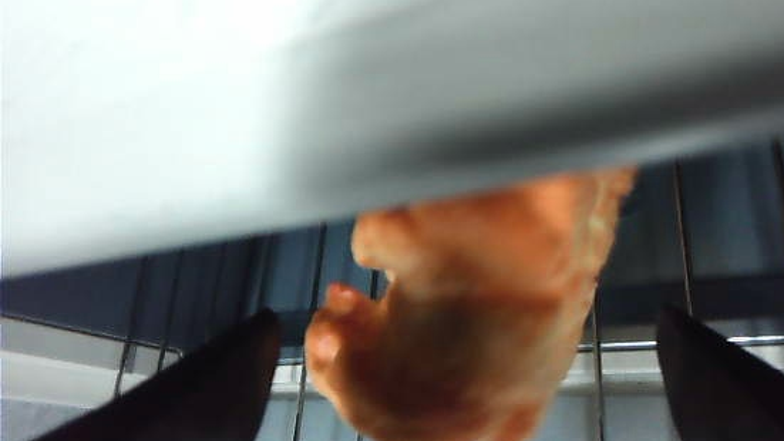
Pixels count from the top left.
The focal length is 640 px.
How far away is the bread seen at 468,319 from the hand's fingertips?
Answer:
0.6 centimeters
